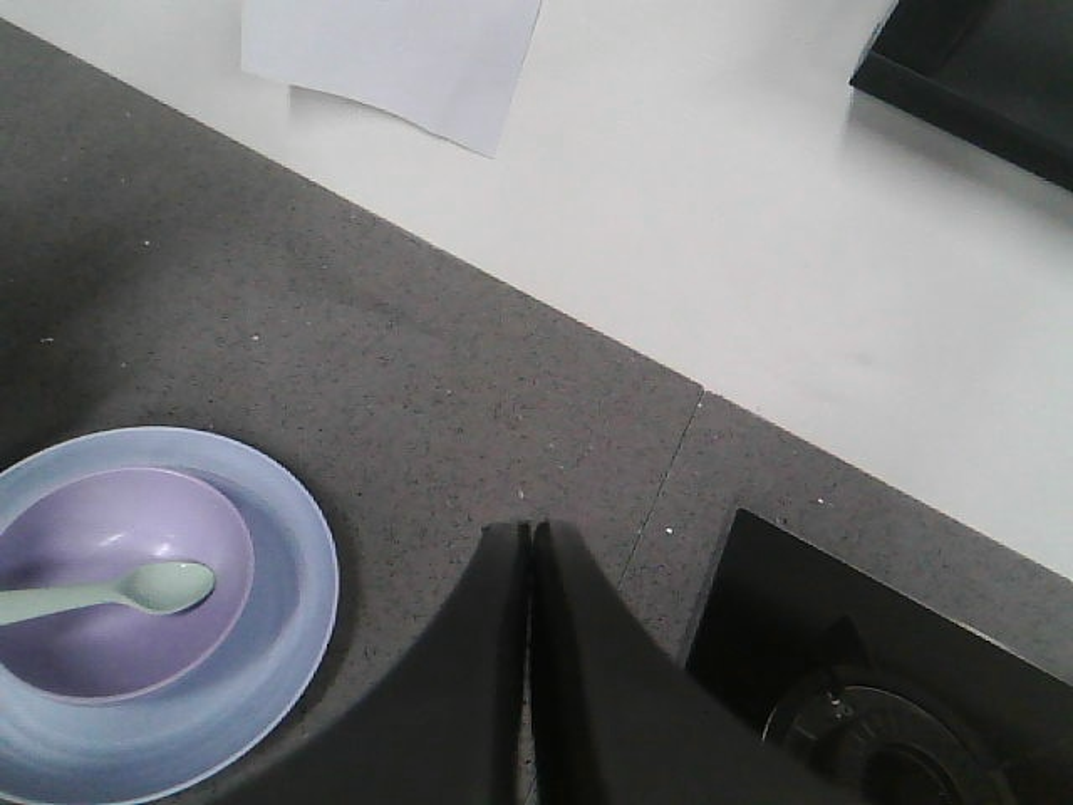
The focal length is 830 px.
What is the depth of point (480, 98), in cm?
62.8
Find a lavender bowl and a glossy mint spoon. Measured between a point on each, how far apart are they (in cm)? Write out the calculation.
Lavender bowl: pixel (113, 520), depth ≈ 49.6 cm
Glossy mint spoon: pixel (161, 587), depth ≈ 48.4 cm
Gap across the image ≈ 5.0 cm
Depth gap = 49.6 - 48.4 = 1.2 cm
Straight-line distance = √(gap across the image² + depth gap²) = √(5.0² + 1.2²) = 5.1 cm
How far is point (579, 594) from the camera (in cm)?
9.4
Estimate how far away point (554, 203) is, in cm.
66.6
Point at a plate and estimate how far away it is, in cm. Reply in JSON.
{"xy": [136, 750], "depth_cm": 42.6}
